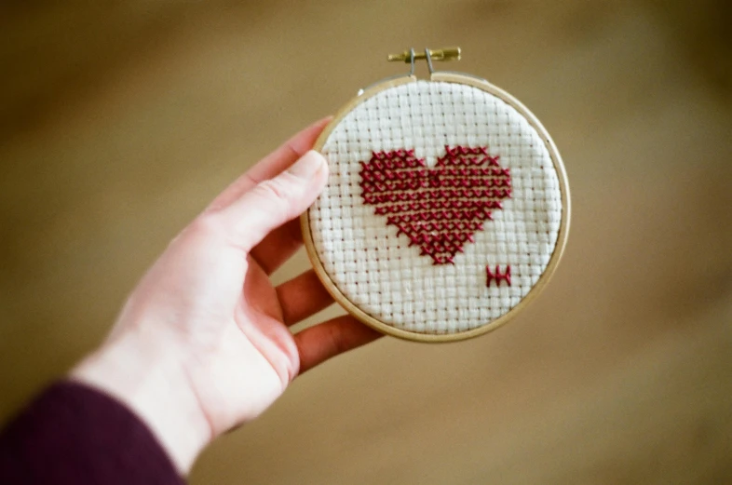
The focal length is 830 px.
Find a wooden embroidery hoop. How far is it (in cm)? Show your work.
Pixel: (560, 236)
Edge pixels: (403, 337), (481, 80)
Apparent size = √((481 - 403)² + (337 - 80)²) = 269 px
Physical size ≈ 10.2 cm
Distance from the camera = focal length · physical size / apparent size = 830 · 10.2 / 269 = 31.5 cm
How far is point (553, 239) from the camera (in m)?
0.314
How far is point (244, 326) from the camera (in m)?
0.329
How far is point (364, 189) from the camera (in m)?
0.313
